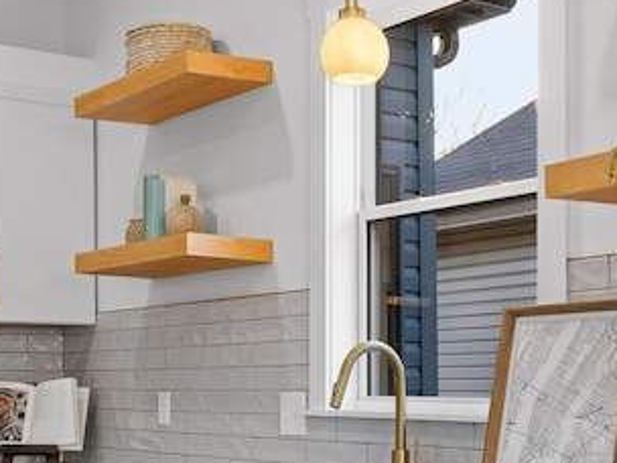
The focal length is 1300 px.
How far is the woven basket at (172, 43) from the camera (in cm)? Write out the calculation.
Endpoints: (125, 54), (211, 31)
Physical size ≈ 27.4 cm
Apparent size = √((211 - 125)² + (54 - 31)²) = 89 px
Depth = focal length · physical size / apparent size = 1300 · 27.4 / 89 = 400.2 cm
